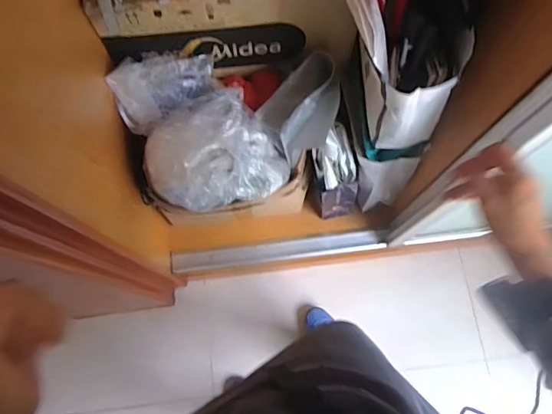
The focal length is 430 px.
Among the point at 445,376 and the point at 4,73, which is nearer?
the point at 4,73

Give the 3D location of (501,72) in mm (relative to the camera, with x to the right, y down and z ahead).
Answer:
(359, -214, 689)

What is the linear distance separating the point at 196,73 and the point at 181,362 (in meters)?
0.861

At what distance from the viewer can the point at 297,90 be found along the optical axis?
2.979 ft

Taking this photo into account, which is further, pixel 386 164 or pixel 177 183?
pixel 386 164

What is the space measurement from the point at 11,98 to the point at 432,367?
1305mm

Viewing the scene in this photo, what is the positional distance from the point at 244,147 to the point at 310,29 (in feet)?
0.968

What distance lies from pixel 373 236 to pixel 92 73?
84.9cm

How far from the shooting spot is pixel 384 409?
445mm

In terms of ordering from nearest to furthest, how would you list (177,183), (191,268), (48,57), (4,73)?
1. (4,73)
2. (48,57)
3. (177,183)
4. (191,268)

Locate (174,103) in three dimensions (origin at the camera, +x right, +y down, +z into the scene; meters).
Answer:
(-0.209, -0.212, 0.888)

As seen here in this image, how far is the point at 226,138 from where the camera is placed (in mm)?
851

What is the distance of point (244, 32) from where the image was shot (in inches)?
34.08

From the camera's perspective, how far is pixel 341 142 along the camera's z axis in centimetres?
96.9

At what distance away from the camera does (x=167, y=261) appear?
1182 mm

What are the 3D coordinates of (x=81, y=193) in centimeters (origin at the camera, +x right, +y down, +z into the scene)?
(-30.8, -2.1, 68.5)

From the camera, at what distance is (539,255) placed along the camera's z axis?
375 millimetres

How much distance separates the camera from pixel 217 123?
849 millimetres

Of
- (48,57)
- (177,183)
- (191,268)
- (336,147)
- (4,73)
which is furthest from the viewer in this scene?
(191,268)

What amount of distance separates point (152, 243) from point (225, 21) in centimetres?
54.9

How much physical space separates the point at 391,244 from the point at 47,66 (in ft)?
3.059

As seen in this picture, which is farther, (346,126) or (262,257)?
(262,257)

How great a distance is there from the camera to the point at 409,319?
1350mm
